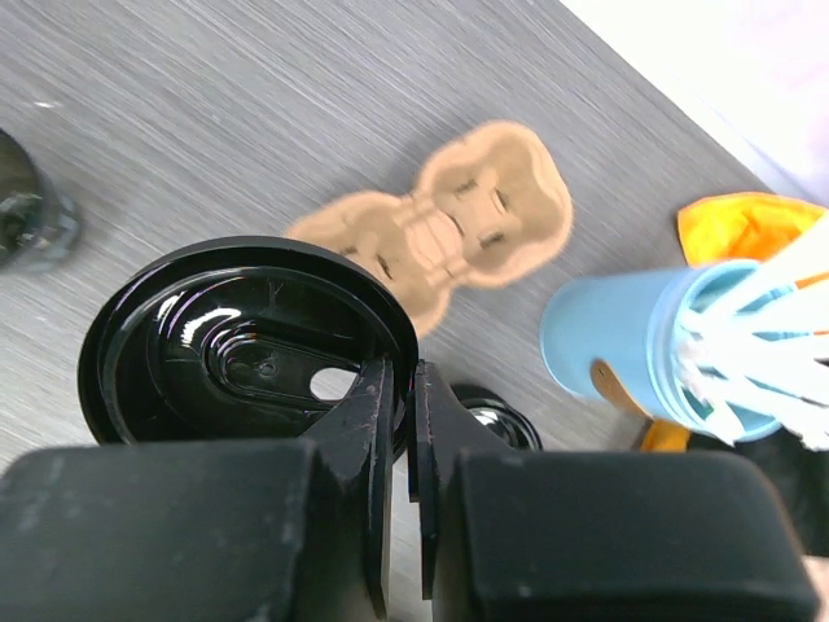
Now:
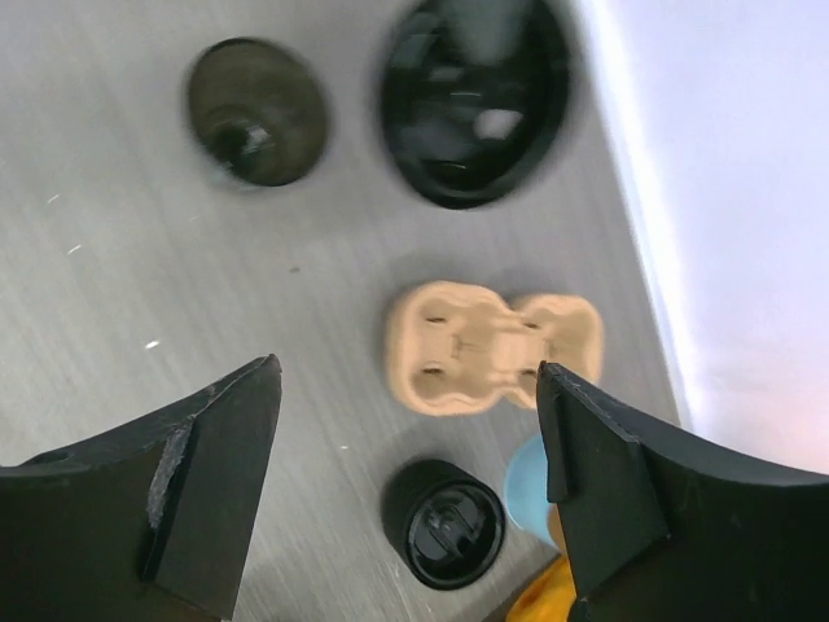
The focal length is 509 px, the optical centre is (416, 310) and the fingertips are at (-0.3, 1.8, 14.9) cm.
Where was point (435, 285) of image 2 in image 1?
[294, 228]
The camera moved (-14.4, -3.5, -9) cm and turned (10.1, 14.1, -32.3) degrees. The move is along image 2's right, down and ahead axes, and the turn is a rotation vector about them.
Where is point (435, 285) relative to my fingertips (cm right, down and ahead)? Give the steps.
In image 1: (294, 228)
Lens distortion: small
Without the rotation = (294, 228) rotated by (-10.1, -14.1, 32.3) degrees = (206, 220)
Disparity in x = 206 - 435 = -229 px
Pixels from centre = 206 - 416 = -210 px
Depth = (focal length × move right - pixels from centre × move ahead) / disparity = (509 × (-14.4) - (-210) × (-9)) / (-229) = (-7329.6 - 1890) / (-229) = -9219.6 / (-229) = 40.3 cm
Right of the camera = (x - centre x) × depth / focal length = (435 - 416) × 40.3 / 509 = 1.5 cm
Down from the camera = (y - centre y) × depth / focal length = (285 - 310) × 40.3 / 509 = -2.0 cm
From the fingertips = (right, down, depth) - fingertips = (1.5, -2.0, 40.3) - (-0.3, 1.8, 14.9) = (1.8, -3.8, 25.4) cm
Between the fingers? no
